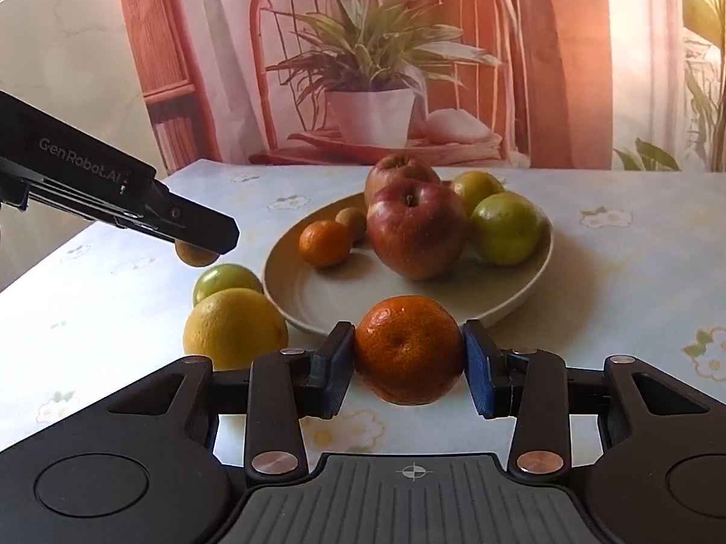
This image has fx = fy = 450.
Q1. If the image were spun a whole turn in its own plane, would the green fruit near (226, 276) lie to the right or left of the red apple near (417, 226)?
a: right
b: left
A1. b

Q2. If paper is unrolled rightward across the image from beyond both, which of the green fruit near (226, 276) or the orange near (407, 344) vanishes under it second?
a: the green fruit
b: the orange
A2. b

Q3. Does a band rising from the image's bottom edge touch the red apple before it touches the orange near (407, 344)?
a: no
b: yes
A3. a

